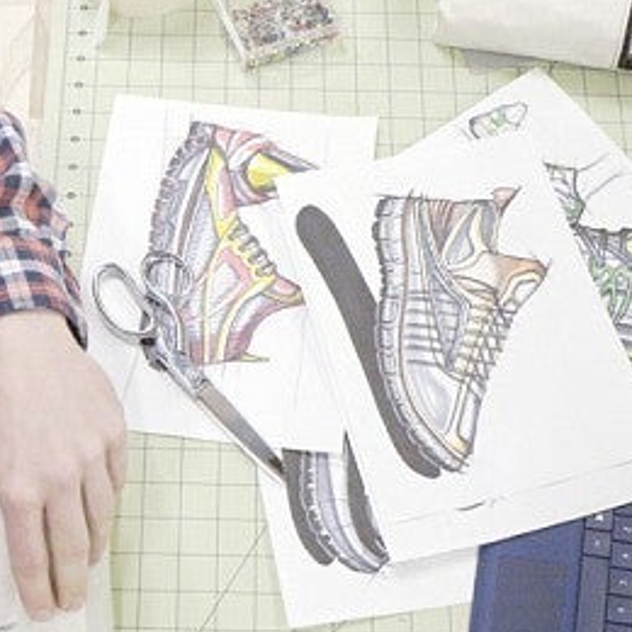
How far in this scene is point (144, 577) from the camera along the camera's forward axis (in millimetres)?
852

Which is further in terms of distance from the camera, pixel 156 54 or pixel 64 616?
pixel 156 54

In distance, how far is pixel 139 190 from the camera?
38.2 inches

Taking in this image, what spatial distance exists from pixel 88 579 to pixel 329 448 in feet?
0.61

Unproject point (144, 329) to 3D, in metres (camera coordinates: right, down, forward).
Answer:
(-0.12, 0.01, 0.91)

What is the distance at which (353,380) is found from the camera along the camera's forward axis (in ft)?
3.00

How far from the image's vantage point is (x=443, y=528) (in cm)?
88

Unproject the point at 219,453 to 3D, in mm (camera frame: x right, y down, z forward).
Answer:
(-65, 93, 893)

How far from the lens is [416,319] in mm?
939

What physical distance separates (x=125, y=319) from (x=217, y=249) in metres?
0.09

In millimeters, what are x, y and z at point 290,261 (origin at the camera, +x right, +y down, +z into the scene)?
(-19, -39, 952)

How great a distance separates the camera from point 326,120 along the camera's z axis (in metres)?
1.01

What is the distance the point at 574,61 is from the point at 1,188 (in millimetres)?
452

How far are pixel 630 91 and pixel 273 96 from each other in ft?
0.91

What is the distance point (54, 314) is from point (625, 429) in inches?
15.4

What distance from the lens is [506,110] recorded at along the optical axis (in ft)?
3.37

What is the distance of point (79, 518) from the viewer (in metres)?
0.81

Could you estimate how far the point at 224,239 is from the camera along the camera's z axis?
958 mm

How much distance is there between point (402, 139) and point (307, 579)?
1.15ft
